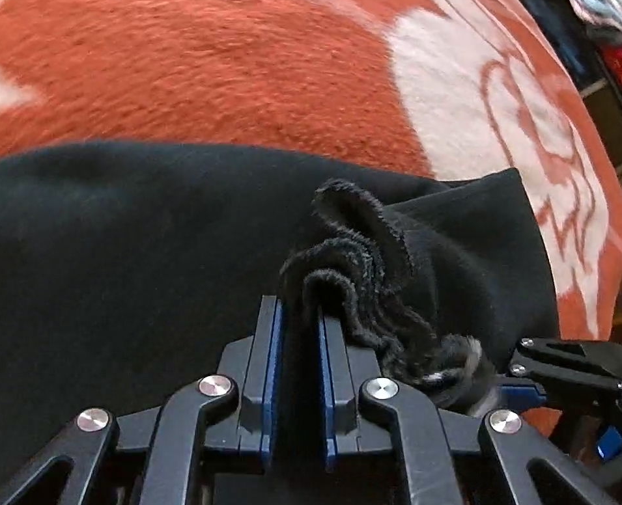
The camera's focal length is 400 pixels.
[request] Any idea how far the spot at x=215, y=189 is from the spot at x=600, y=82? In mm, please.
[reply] 1989 millimeters
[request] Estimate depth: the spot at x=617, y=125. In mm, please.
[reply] 1361 millimeters
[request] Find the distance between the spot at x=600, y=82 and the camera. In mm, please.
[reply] 1374 millimeters
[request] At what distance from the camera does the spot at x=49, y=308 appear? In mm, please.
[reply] 99 millimeters
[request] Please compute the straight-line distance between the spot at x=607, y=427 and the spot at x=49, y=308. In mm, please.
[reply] 248 millimeters
